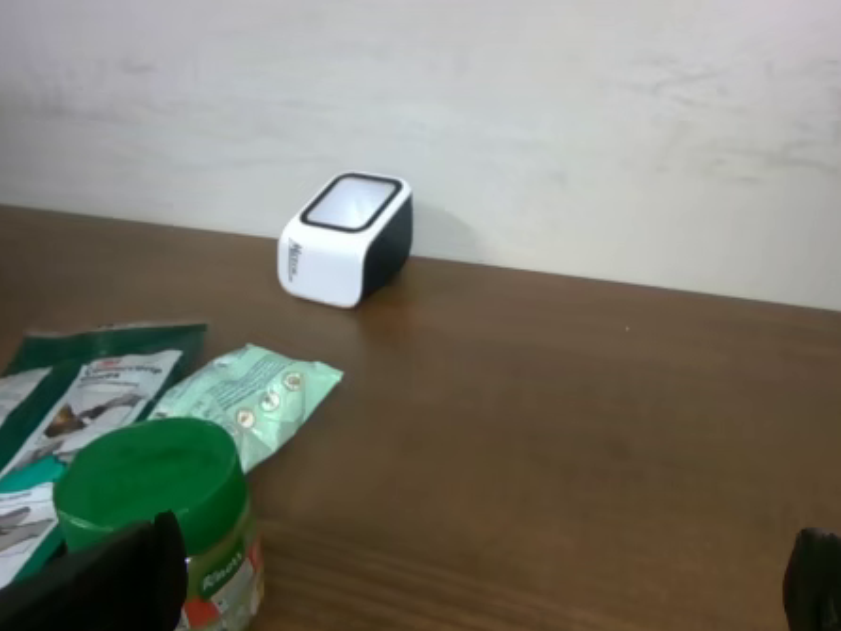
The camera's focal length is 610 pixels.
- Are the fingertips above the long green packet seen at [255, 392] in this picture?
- no
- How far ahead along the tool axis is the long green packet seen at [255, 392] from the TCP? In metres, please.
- 0.235 m
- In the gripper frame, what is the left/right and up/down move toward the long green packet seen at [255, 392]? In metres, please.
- left: 0.125 m; down: 0.105 m
